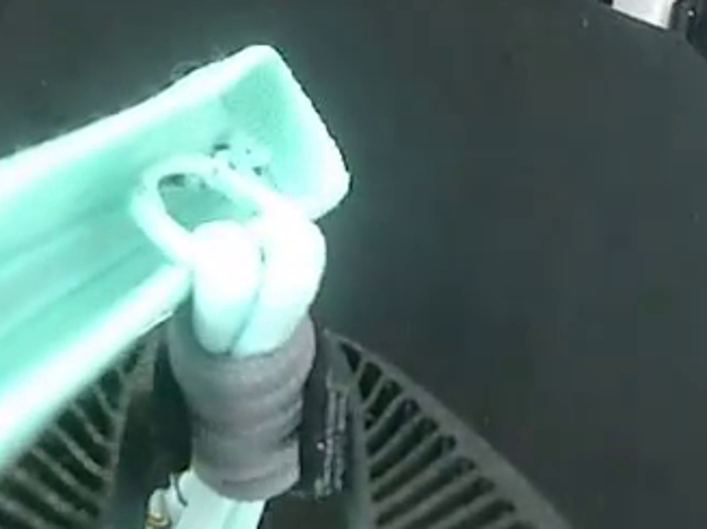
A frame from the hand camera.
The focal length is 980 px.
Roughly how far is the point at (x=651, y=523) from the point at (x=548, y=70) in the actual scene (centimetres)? 16.7 cm
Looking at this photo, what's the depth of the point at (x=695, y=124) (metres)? 0.392 m
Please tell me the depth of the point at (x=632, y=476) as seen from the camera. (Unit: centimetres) 33.0 cm
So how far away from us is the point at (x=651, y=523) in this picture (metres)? 0.326 m
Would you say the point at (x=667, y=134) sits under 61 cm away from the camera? yes
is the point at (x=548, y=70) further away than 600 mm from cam no
